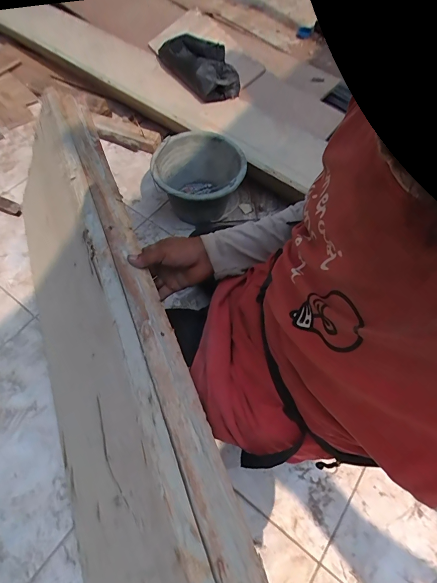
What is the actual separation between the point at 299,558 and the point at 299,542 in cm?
2.3

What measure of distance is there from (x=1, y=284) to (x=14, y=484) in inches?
18.69

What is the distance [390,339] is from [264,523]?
59.1 cm

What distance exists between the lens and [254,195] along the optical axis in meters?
1.012

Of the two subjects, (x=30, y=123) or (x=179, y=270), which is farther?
(x=30, y=123)

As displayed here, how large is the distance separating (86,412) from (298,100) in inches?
42.79

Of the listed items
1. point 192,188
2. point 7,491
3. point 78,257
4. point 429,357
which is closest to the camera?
point 429,357

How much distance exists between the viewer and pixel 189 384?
447 millimetres

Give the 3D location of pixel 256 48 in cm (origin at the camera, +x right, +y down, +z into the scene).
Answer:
(12.7, -81.6, 112.3)

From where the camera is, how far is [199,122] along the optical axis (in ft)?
3.835

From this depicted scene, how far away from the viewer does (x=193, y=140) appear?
0.931 meters

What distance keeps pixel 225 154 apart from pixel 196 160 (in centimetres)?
9.2

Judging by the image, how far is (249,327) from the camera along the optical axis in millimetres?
442

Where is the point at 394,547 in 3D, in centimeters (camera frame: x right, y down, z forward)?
(33.2, 48.2, 63.1)

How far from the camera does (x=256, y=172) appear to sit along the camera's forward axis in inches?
39.58

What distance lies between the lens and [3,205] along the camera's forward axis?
0.950 metres

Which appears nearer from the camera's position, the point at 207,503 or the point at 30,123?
the point at 207,503

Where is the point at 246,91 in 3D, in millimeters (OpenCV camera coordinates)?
(90, -643, 1076)

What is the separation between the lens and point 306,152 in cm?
102.6

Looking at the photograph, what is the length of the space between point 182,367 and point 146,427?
0.089 meters

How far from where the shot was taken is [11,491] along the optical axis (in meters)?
0.647

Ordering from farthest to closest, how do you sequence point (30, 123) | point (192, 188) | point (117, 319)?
point (30, 123) > point (192, 188) > point (117, 319)

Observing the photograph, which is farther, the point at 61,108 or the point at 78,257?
the point at 61,108
